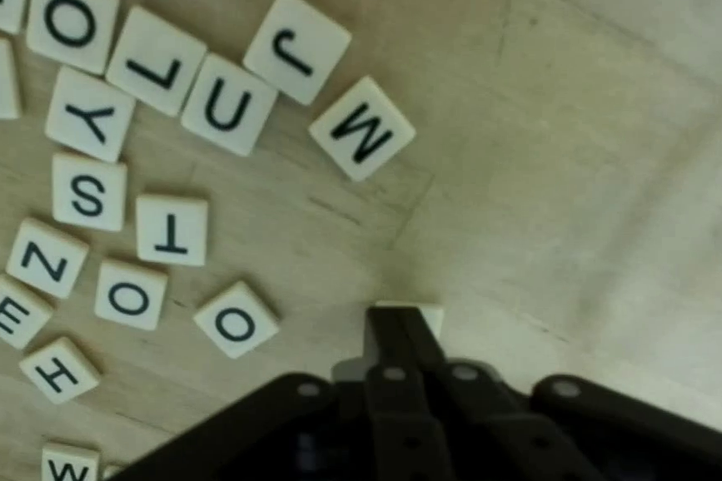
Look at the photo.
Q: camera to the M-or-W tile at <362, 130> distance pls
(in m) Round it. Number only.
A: 0.15
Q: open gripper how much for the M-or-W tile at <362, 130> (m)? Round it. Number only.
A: 0.02
